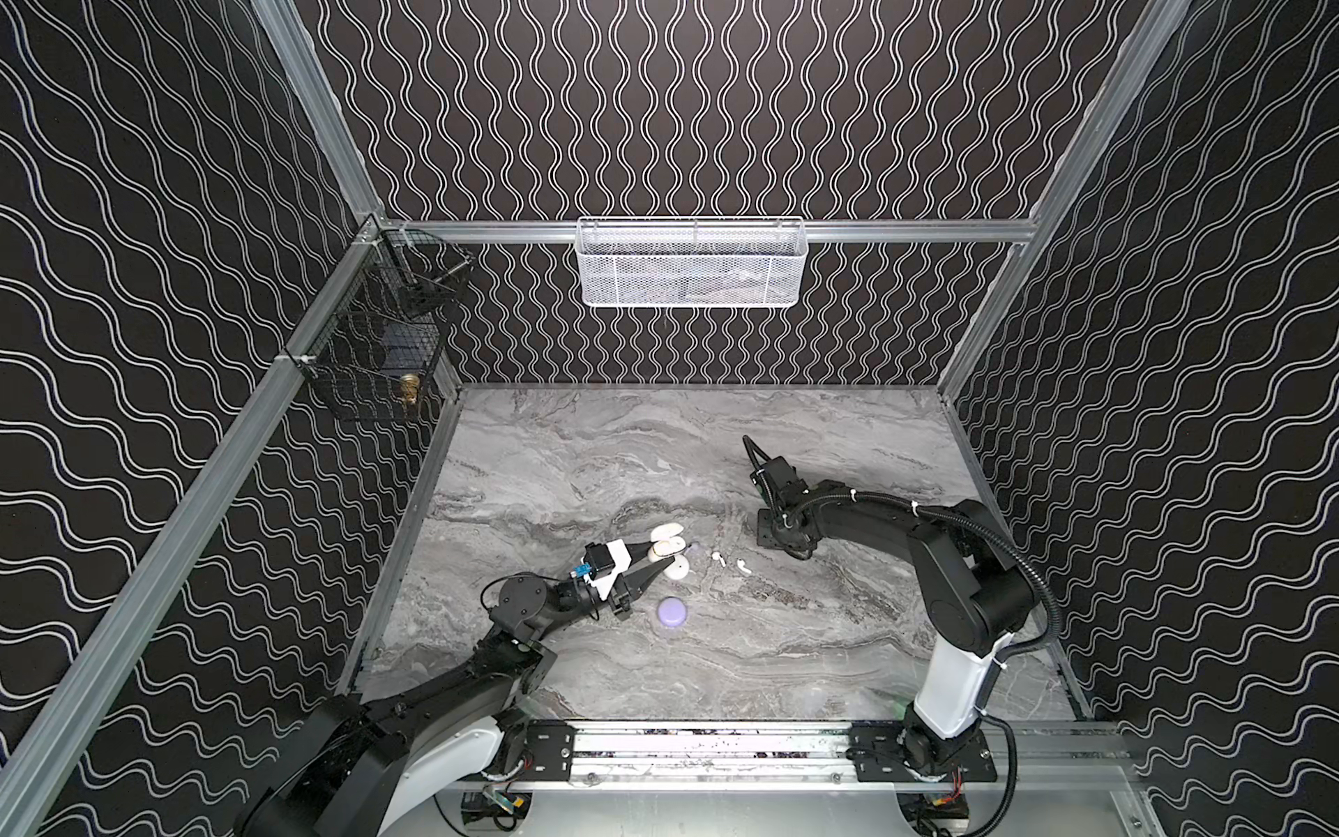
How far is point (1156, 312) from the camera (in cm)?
72.0
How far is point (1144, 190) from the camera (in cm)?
74.6
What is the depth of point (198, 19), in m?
0.595
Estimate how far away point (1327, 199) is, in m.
0.517
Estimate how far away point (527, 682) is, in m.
0.637
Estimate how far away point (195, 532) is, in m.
0.559
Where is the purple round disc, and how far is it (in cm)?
(671, 611), 88.5 cm
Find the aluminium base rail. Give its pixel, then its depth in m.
(718, 749), 0.772 m
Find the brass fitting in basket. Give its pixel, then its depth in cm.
(409, 382), 82.6 cm
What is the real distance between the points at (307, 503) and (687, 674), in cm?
64.1
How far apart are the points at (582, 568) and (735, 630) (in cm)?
38.5
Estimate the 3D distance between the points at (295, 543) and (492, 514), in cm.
32.8
